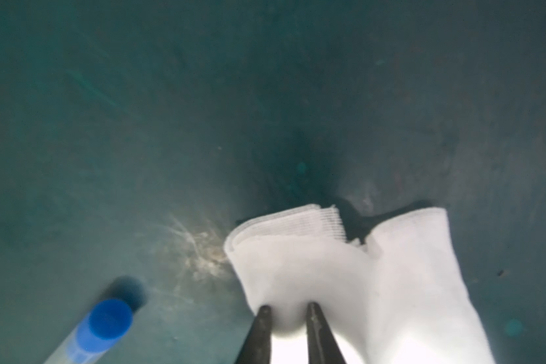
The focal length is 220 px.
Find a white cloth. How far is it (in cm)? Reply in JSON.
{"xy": [406, 321], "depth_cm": 8.2}
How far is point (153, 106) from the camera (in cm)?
7.3
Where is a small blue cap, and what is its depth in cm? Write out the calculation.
Position in the image: (106, 323)
Endpoints: (89, 313), (118, 339)
Apparent span = √((118 − 89)² + (339 − 313)²) = 39 px
True span ≈ 1.5 cm
Depth = focal length × true span ÷ apparent span = 220 × 1.5 ÷ 39 = 8.5 cm
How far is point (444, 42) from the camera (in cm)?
6.8
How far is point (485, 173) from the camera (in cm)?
8.0
